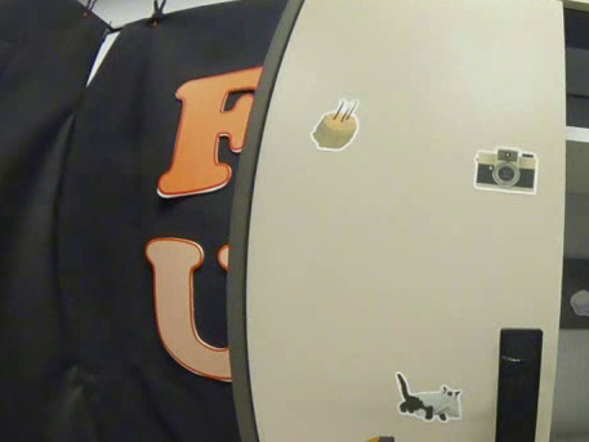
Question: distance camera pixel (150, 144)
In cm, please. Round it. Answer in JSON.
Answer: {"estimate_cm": 91}

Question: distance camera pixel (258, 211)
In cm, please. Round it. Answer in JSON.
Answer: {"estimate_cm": 35}

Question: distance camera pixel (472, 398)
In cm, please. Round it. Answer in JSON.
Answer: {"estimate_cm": 27}

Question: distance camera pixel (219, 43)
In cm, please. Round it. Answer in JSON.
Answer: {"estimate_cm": 93}

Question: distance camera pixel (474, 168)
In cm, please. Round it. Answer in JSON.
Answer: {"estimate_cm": 29}

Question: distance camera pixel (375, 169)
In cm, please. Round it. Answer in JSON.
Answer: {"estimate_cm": 32}

